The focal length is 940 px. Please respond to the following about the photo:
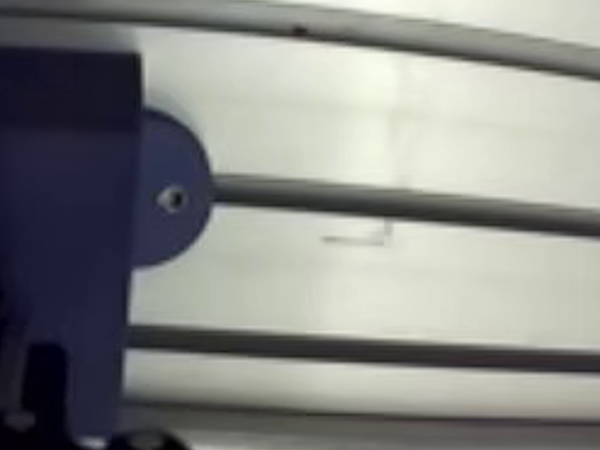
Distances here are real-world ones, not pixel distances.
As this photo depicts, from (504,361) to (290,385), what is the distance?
73 mm

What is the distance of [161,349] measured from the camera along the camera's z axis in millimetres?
283

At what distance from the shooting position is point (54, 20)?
23.7 cm

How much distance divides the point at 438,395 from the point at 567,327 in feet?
0.160

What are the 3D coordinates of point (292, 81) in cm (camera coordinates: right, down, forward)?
(-0.2, -3.9, 25.4)

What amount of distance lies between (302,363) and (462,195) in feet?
0.238

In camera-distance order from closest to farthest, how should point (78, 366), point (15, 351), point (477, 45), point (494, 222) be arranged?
point (15, 351), point (78, 366), point (477, 45), point (494, 222)

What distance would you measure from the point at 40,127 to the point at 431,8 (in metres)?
0.120

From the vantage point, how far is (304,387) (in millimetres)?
296

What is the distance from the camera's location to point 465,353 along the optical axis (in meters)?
0.301

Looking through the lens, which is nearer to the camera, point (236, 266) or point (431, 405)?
point (236, 266)

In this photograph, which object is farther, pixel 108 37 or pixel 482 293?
pixel 482 293

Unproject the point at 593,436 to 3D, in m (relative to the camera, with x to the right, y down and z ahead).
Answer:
(0.108, 0.073, 0.318)

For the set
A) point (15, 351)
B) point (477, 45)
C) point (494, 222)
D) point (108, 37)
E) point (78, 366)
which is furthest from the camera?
point (494, 222)

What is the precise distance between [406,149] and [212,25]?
6.6 centimetres

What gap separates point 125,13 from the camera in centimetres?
24.2

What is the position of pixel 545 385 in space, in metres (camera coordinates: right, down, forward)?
(0.086, 0.053, 0.310)

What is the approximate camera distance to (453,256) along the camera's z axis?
284mm

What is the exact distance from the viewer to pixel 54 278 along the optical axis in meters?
0.192

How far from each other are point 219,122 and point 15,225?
8.3 cm

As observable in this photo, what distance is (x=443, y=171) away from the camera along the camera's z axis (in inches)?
10.69

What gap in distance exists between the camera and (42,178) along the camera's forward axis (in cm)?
18.4
